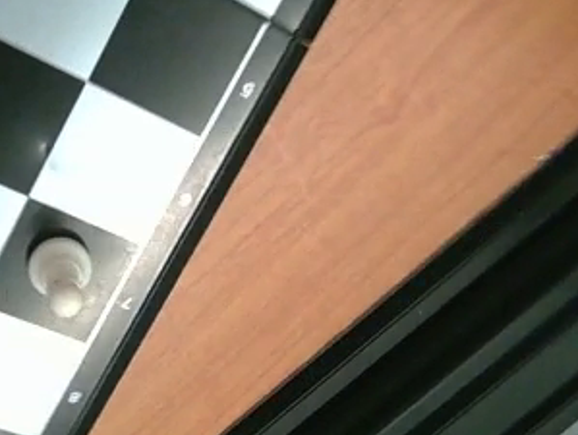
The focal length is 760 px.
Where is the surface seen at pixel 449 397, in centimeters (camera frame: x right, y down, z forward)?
(5.4, 6.1, 26.9)

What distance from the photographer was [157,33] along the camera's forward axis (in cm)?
17.3

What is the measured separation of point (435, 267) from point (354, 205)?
0.040 metres

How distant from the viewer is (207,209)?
0.638 feet

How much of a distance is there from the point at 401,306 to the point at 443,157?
0.051 meters

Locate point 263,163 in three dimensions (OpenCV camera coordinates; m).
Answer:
(-0.007, -0.015, 0.213)

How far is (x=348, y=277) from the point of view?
237 millimetres

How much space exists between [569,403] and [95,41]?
0.216 meters

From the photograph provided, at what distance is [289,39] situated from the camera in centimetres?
18.6

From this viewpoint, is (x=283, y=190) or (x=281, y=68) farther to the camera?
(x=283, y=190)

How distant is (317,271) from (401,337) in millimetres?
46

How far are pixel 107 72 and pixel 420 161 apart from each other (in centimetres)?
10.0

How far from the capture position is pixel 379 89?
0.218 meters

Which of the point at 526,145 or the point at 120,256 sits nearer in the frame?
the point at 120,256

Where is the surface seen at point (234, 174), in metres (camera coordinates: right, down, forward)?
(-0.014, -0.011, 0.195)

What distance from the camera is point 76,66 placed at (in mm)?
169

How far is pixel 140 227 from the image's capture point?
189mm

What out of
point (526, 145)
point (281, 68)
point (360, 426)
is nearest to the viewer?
point (281, 68)

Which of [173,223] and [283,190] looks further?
[283,190]

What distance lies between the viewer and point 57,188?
0.178 meters

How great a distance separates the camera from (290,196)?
0.220 meters

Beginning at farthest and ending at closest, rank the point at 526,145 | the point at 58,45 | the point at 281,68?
the point at 526,145 → the point at 281,68 → the point at 58,45

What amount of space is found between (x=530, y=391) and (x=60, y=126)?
0.193 m
